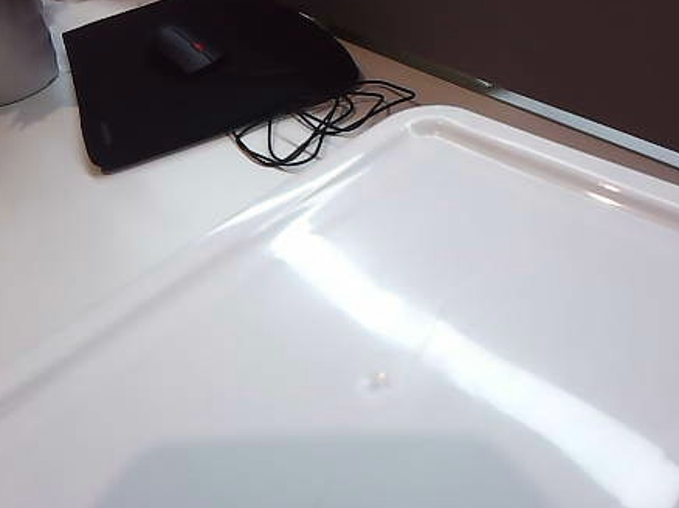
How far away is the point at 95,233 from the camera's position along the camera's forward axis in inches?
24.30

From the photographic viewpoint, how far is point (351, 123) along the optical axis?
66.6 cm

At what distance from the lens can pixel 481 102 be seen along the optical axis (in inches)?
25.40

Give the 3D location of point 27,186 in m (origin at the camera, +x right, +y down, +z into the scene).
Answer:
(-0.304, -0.065, 0.696)

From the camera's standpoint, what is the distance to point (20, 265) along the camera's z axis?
60.2 cm

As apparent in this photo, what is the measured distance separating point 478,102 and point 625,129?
0.477ft

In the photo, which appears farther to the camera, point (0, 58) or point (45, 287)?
point (0, 58)

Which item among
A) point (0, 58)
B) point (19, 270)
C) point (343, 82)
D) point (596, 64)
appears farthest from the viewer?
point (0, 58)

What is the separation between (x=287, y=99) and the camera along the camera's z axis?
0.69m

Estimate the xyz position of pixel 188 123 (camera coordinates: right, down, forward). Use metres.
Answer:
(-0.146, -0.126, 0.690)

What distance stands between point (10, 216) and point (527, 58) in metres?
0.48

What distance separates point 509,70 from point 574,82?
0.07 m

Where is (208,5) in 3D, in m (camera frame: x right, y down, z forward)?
(-0.156, -0.296, 0.859)

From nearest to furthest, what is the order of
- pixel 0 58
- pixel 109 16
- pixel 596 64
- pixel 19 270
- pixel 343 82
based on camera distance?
pixel 596 64 < pixel 19 270 < pixel 343 82 < pixel 0 58 < pixel 109 16

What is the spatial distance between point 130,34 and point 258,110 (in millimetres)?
263

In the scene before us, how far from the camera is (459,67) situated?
0.65 m

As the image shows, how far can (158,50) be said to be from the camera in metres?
0.79

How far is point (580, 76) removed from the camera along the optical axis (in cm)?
54.7

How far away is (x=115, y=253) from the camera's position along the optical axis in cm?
59.1

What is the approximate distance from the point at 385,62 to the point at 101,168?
0.30 metres

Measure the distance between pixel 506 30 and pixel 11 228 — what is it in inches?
18.29

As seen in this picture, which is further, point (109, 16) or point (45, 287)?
point (109, 16)

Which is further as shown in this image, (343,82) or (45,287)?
(343,82)
